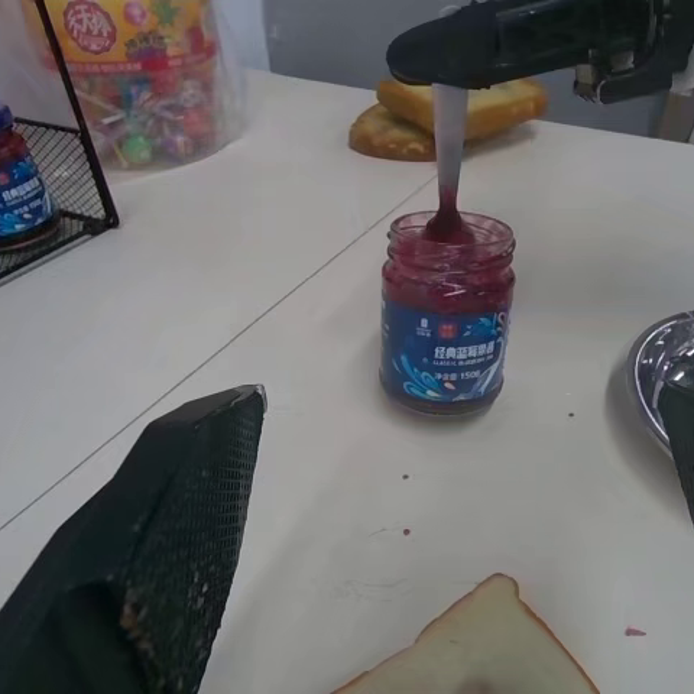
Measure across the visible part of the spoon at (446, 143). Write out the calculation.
Real size ≈ 5.8 cm
Endpoints: (446, 86), (446, 242)
Size in pixels = 242 − 86 = 156 px
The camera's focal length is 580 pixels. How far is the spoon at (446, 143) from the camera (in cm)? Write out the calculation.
Distance from the camera = focal length × real size ÷ size in pixels = 580 × 5.8 ÷ 156 = 21.6 cm
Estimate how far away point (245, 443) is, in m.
0.092
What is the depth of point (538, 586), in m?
0.199
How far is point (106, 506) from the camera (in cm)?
6.3
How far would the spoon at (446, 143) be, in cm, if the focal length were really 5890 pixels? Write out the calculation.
Distance from the camera = focal length × real size ÷ size in pixels = 5890 × 5.8 ÷ 156 = 219.0 cm
